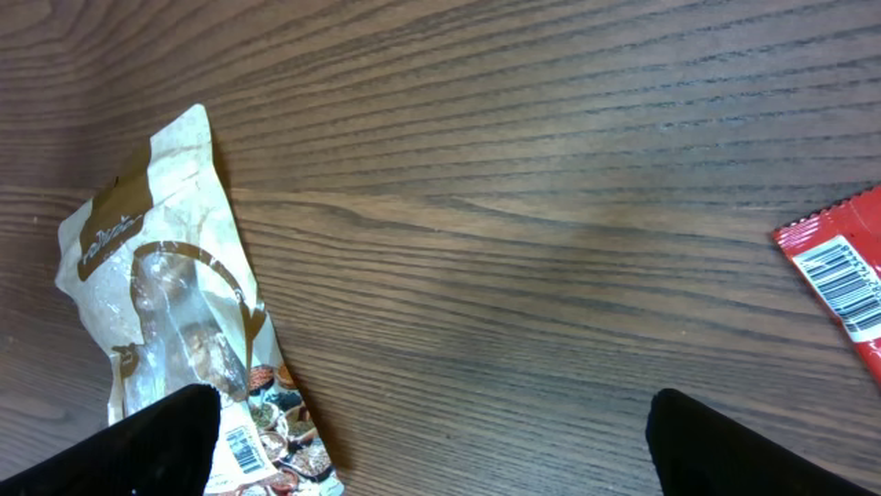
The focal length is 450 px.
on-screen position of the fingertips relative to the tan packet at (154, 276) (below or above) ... Below.
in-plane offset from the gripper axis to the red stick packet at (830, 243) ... Right by 13 centimeters, up by 1 centimeter.
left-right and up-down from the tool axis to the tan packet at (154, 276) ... Move 15 centimeters to the left and 4 centimeters down.
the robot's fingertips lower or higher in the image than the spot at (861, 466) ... Higher.
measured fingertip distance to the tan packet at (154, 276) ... 21 centimeters.
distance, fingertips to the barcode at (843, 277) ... 15 centimeters.
